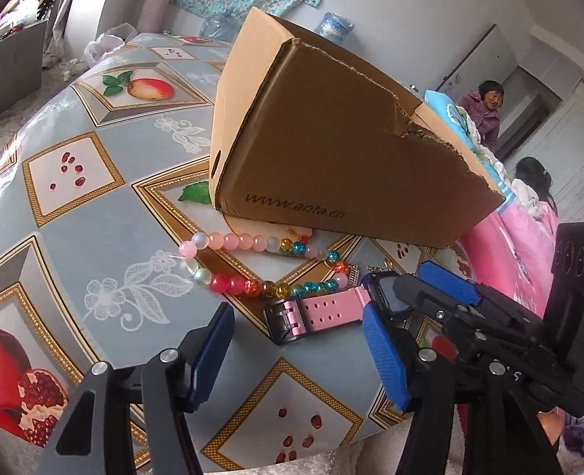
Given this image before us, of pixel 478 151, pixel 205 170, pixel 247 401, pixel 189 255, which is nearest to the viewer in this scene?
pixel 247 401

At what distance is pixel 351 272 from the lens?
182 millimetres

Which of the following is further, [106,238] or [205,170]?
[205,170]

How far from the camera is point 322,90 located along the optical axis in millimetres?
98

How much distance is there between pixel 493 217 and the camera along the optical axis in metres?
0.519

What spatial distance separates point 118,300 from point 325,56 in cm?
14.3

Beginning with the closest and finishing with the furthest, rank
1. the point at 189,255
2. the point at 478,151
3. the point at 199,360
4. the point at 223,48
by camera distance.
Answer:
the point at 199,360
the point at 189,255
the point at 223,48
the point at 478,151

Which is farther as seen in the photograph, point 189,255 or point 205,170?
point 205,170

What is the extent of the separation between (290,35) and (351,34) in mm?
2267

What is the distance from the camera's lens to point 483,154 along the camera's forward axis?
0.879m

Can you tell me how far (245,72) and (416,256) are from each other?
23.6 cm

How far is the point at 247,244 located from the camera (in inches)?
5.88

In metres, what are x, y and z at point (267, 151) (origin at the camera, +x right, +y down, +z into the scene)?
(-0.013, -0.044, 0.124)

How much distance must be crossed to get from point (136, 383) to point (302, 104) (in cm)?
12.9

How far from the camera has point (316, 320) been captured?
5.44 inches

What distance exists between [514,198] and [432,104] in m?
0.454

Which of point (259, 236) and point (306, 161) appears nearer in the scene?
point (306, 161)

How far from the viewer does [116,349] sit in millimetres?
85

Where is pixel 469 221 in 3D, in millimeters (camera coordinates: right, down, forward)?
(202, -20, 238)

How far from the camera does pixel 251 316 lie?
130mm

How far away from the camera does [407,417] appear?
130 millimetres

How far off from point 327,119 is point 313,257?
0.096 meters

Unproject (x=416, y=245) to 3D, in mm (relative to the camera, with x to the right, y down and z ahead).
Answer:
(142, 9, 264)
